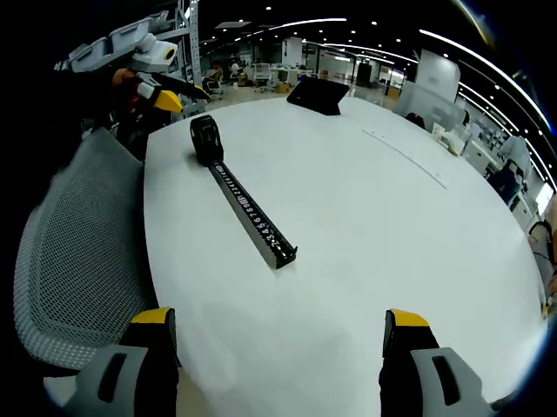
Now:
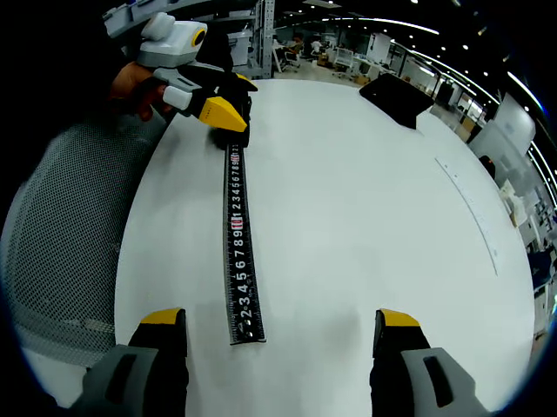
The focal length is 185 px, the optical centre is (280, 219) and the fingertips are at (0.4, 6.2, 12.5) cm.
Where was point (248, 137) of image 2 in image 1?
[222, 153]
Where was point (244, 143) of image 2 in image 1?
[220, 157]
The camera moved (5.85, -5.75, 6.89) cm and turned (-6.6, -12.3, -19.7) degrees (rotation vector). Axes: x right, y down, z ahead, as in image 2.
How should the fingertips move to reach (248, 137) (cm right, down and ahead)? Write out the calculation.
Match in image 1: (222, 153)
Lens distortion: small
With the camera's turn undone = (222, 153) rotated by (6.6, 12.3, 19.7) degrees = (290, 121)
Shift in x = 290 - 248 = 42 px
Pixels from centre = 290 - 280 = 10 px
Depth = (focal length * move right - pixels from centre * move ahead) / shift = (185 * 5.85 - 10 * 6.89) / 42 = (1082.25 - 68.9) / 42 = 1013.35 / 42 = 24.1 cm
Right of the camera ~ -4.5 cm
Down from the camera ~ -11.7 cm
From the fingertips = (right, down, depth) - fingertips = (-4.5, -11.7, 24.1) - (0.4, 6.2, 12.5) = (-4.9, -17.9, 11.6) cm
Is that point where the fingertips would close? no
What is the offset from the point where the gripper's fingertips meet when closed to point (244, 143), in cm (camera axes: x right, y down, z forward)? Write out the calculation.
Match in image 1: (220, 157)
Lens distortion: small
With the camera's turn undone = (220, 157) rotated by (6.6, 12.3, 19.7) degrees = (287, 125)
Shift in x = 287 - 244 = 43 px
Pixels from centre = 287 - 280 = 7 px
Depth = (focal length * move right - pixels from centre * move ahead) / shift = (185 * 5.85 - 7 * 6.89) / 43 = (1082.25 - 48.23) / 43 = 1034.02 / 43 = 24.0 cm
Right of the camera ~ -5.0 cm
Down from the camera ~ -10.7 cm
From the fingertips = (right, down, depth) - fingertips = (-5.0, -10.7, 24.0) - (0.4, 6.2, 12.5) = (-5.4, -16.9, 11.5) cm
Is that point where the fingertips would close? no
